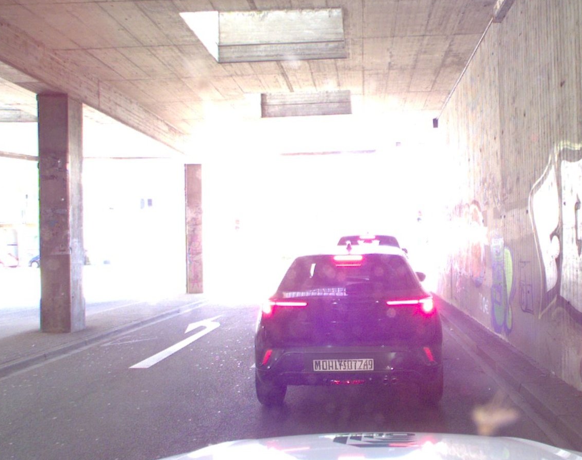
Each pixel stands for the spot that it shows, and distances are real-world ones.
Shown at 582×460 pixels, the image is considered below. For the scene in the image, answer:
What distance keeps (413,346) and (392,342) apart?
0.22 meters

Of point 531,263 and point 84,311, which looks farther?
point 84,311

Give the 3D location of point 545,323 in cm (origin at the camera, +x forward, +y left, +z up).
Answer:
(529, -292, -105)

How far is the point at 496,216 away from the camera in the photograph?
24.0 ft

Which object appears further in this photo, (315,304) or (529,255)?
(529,255)

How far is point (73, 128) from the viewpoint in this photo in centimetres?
947

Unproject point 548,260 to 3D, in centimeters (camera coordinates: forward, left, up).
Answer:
(521, -291, -34)

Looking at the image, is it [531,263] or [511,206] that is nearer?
[531,263]

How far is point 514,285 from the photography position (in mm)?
6505

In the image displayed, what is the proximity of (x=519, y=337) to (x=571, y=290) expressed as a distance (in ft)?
6.26

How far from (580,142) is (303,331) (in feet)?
10.2

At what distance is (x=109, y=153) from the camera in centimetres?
1815

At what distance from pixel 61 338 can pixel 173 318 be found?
298cm

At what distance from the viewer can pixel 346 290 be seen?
4.51m

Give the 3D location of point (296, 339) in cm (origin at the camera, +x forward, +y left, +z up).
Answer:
(444, -9, -96)

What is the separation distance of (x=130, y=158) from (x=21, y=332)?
10.4 meters

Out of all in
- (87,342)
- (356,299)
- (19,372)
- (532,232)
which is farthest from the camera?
(87,342)

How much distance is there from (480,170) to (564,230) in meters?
3.84

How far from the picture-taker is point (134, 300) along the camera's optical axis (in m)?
15.5

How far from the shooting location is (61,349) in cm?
782

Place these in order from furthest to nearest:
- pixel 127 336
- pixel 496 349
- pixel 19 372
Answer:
pixel 127 336
pixel 19 372
pixel 496 349

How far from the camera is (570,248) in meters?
4.62

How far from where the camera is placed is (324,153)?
17.9 m
